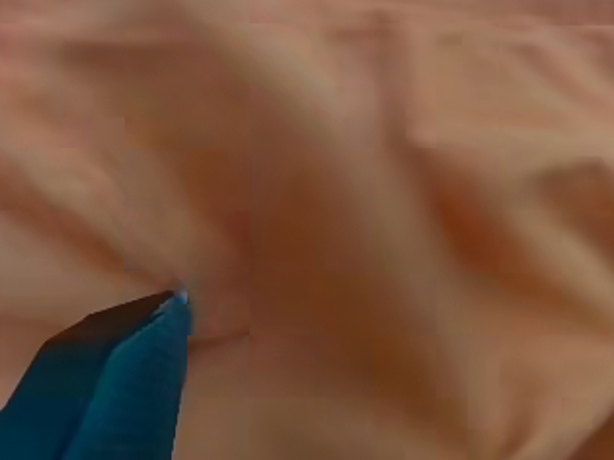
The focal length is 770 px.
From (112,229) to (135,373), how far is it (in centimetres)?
2.0

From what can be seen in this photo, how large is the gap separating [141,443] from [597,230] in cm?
6.0

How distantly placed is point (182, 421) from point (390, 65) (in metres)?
0.053

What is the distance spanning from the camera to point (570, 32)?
11.4 centimetres

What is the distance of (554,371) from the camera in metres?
0.095

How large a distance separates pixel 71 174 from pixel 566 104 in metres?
0.065

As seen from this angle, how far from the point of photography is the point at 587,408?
0.307ft

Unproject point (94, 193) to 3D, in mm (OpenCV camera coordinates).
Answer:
(-25, -4, 93)

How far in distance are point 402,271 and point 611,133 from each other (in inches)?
1.39

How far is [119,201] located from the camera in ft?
0.308

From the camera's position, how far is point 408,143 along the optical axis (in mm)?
95

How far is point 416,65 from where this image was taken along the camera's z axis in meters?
0.102

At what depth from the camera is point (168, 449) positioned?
0.087 m

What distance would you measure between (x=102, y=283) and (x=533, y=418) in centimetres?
5.5

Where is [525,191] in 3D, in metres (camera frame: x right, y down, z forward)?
(0.027, -0.005, 0.093)

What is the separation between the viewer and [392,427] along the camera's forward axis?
9.5 centimetres

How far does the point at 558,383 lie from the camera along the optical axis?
94 mm

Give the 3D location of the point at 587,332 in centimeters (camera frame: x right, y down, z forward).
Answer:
(3.6, 1.3, 9.5)
